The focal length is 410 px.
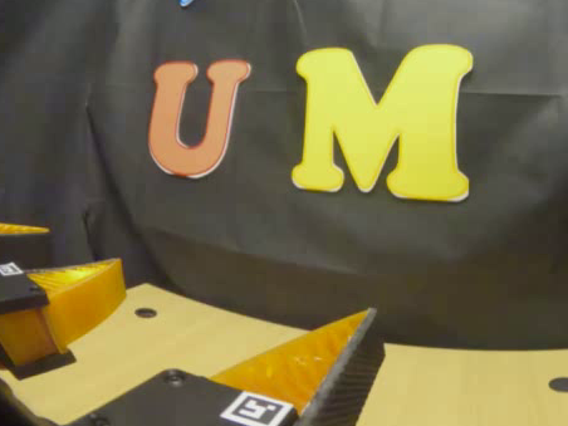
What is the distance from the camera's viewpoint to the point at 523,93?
0.50 metres

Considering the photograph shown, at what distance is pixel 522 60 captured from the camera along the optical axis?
1.620 ft

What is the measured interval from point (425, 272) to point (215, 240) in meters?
0.43

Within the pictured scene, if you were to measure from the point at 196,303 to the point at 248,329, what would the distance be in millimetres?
176

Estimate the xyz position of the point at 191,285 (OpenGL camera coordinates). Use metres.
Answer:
(-0.228, -0.189, -0.900)

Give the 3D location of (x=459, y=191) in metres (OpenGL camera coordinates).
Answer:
(0.273, 0.035, -0.583)

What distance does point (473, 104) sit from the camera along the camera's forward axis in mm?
548

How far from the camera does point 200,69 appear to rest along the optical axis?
2.602 ft

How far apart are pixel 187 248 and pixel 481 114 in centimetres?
66.8

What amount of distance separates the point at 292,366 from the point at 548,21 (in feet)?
2.16

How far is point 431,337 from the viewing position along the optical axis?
68.1cm

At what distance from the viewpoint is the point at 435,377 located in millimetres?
596

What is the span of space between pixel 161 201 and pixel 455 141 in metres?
0.62

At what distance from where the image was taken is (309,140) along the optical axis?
2.336ft

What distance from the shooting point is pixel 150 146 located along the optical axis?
2.804 feet

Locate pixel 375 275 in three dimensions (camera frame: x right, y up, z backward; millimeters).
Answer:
(152, -125, -692)

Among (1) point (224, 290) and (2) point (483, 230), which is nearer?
(2) point (483, 230)

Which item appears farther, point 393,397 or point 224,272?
point 224,272

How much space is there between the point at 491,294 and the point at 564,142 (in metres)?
0.32

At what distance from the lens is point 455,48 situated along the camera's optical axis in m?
0.55
